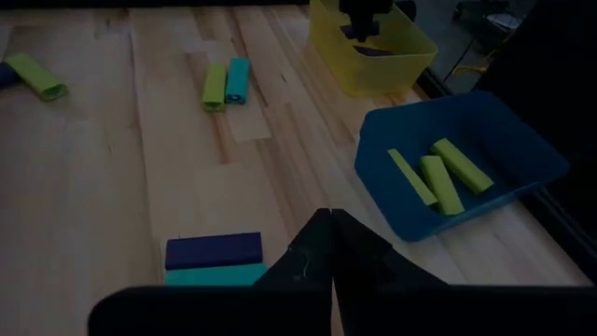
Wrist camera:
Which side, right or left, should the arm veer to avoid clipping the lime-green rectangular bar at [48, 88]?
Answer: right
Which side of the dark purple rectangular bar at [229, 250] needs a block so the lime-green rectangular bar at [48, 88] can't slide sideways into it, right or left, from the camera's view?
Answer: left
